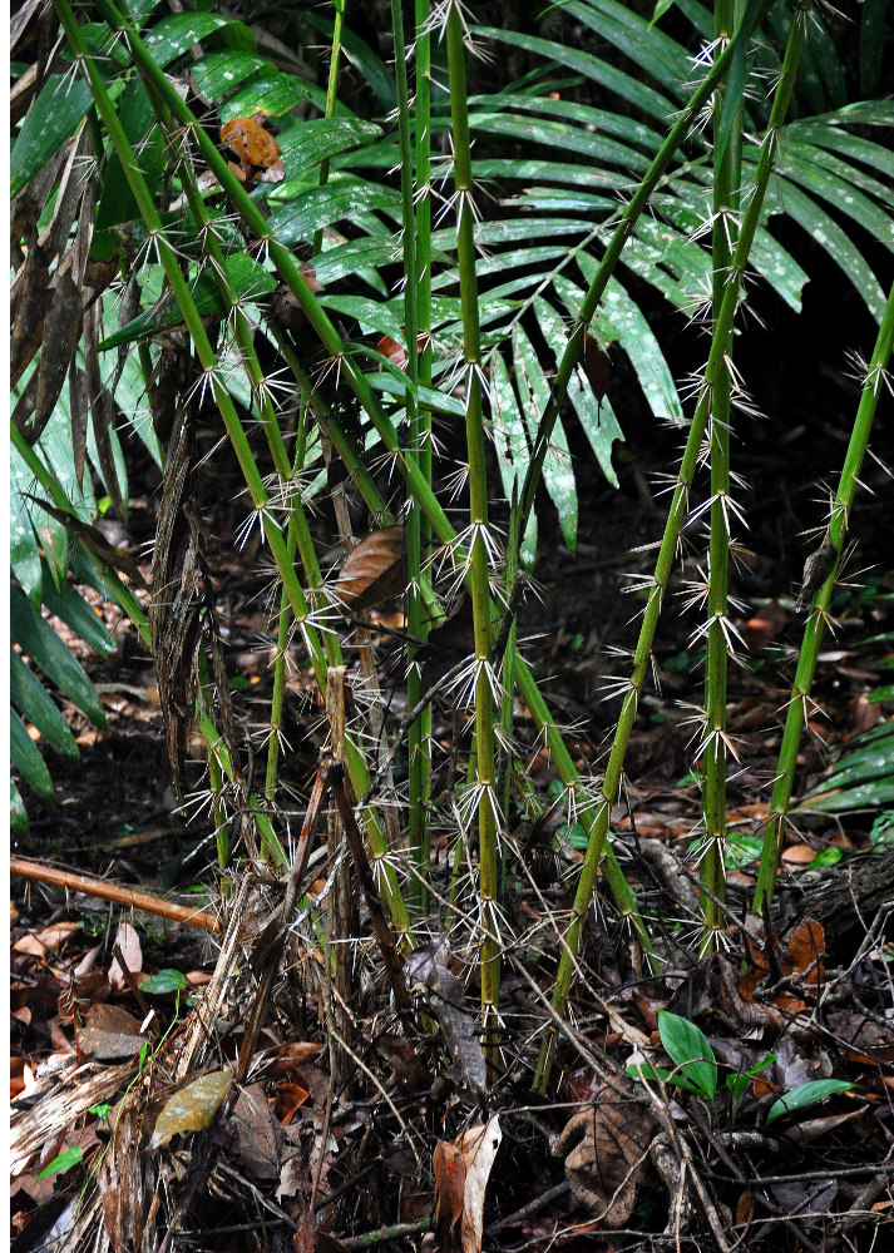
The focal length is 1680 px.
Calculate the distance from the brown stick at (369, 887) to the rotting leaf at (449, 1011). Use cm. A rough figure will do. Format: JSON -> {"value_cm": 18}
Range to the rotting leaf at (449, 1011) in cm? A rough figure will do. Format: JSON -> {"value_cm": 178}
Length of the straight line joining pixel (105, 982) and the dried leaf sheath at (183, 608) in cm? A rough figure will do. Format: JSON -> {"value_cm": 78}
